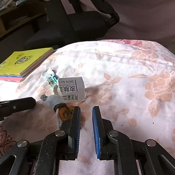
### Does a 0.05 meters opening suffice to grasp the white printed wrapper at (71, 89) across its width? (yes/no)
Yes

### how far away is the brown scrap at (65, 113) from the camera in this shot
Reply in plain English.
It's roughly 0.142 meters from the lens.

